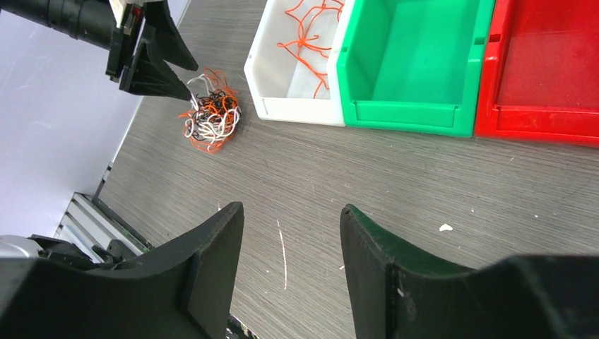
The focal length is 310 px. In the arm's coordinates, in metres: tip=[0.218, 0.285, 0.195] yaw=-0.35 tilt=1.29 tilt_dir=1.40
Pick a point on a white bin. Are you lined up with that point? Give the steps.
White bin: at (283, 82)
Where the gripper would land if lowered straight down: (388, 250)
Gap right in the picture: about -0.107 m
Gap up in the picture: about 0.220 m
Picture right, in the arm's axes = (cos(yaw), sin(yaw)) = (cos(-0.35), sin(-0.35)) = (0.939, -0.343)
Picture up, in the arm's axes = (-sin(yaw), cos(yaw)) = (0.343, 0.939)
Move = gap right * picture right + gap up * picture up = -0.107 * (0.939, -0.343) + 0.220 * (0.343, 0.939) = (-0.025, 0.243) m
Target = tip + move = (0.218, 0.285) + (-0.025, 0.243) = (0.193, 0.528) m
Distance to move = sqrt((-0.025)^2 + 0.243^2) = 0.244 m
Lined up (within 0.02 m)? 0.244 >= 0.02, so no
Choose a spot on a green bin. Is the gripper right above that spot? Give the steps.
Green bin: at (414, 42)
Where the gripper would land if lowered straight down: (388, 250)
Gap right in the picture: about 0.057 m
Gap up in the picture: about 0.222 m
Picture right, in the arm's axes = (cos(yaw), sin(yaw)) = (cos(-0.35), sin(-0.35)) = (0.939, -0.343)
Picture up, in the arm's axes = (-sin(yaw), cos(yaw)) = (0.343, 0.939)
Move = gap right * picture right + gap up * picture up = 0.057 * (0.939, -0.343) + 0.222 * (0.343, 0.939) = (0.130, 0.189) m
Target = tip + move = (0.218, 0.285) + (0.130, 0.189) = (0.348, 0.474) m
Distance to move = sqrt(0.130^2 + 0.189^2) = 0.229 m
Lined up (within 0.02 m)? 0.229 >= 0.02, so no
